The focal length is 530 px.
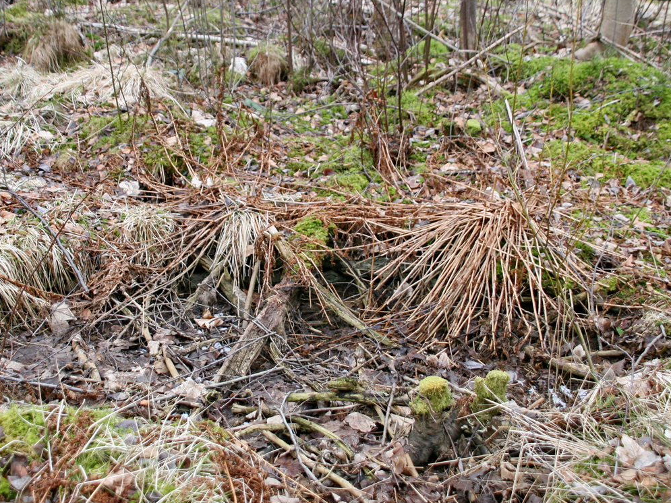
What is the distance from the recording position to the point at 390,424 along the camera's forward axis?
282 cm

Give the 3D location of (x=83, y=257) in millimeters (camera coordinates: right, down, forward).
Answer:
(-1741, 45, 3516)

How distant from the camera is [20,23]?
19.4ft

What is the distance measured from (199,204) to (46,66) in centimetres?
325

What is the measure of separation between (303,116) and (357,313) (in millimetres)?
2793

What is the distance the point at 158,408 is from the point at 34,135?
3.20 metres

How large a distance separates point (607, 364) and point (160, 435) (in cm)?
252

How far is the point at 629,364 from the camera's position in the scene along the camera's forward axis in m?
3.17

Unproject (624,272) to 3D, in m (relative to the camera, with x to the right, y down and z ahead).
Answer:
(1.82, 0.13, 3.56)

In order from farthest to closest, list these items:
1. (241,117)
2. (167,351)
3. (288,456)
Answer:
(241,117), (167,351), (288,456)

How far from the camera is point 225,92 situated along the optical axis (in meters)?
5.61

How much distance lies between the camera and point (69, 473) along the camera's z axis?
1825 mm

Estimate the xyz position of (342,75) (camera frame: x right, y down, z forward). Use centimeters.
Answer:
(7, -204, 617)

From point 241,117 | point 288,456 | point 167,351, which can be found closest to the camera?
point 288,456

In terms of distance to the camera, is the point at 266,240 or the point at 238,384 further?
the point at 266,240

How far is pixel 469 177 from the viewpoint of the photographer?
4.57 meters

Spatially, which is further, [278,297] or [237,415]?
[278,297]

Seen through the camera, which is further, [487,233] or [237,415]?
[487,233]

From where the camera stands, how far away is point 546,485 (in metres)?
2.24

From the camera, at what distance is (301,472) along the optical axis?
96.6 inches

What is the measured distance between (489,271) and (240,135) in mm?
2598

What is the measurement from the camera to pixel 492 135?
516 cm

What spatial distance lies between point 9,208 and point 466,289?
3267 mm
